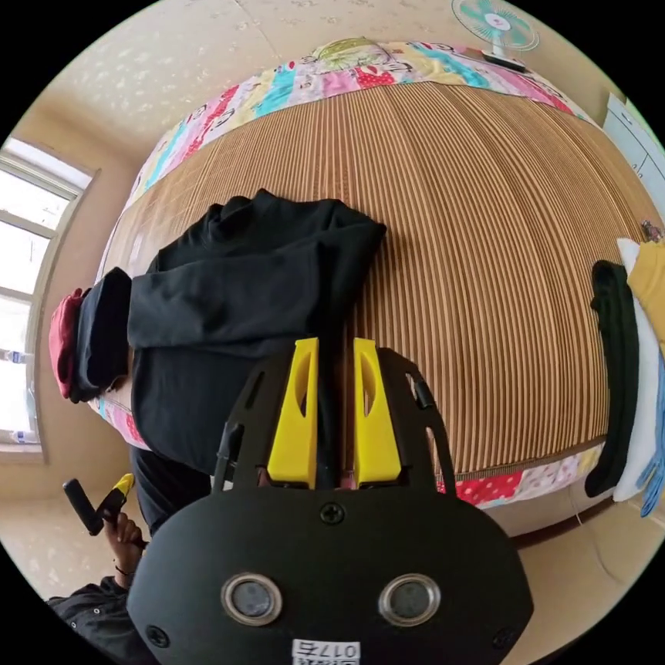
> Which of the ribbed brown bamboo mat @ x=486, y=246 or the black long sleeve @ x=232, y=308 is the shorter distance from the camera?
ribbed brown bamboo mat
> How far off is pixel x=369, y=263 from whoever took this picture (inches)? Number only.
10.5
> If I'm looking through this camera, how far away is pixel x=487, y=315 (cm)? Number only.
22.8
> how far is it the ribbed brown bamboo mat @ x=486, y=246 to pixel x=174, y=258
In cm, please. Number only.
59.5
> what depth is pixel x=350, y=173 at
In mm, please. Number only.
324
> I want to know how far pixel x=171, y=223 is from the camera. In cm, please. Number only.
48.0
